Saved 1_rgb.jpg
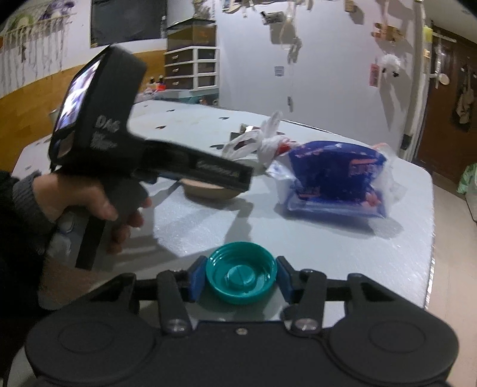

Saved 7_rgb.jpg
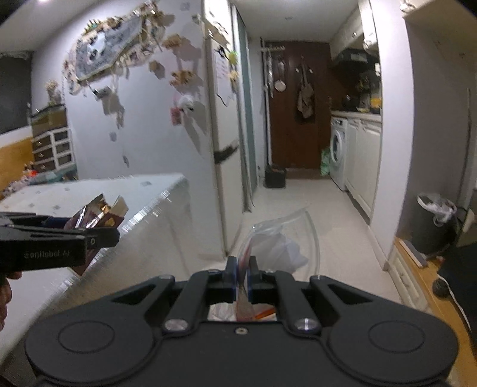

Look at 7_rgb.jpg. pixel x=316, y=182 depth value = 108 inches
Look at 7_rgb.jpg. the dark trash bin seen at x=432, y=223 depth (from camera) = 32 inches
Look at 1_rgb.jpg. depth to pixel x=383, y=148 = 10 inches
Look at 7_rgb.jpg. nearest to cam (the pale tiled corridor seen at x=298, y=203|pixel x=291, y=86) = the pale tiled corridor seen at x=298, y=203
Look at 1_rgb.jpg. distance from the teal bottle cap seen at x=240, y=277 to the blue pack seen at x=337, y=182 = 6 inches
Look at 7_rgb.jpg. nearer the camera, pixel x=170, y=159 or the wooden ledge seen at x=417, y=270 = the wooden ledge seen at x=417, y=270
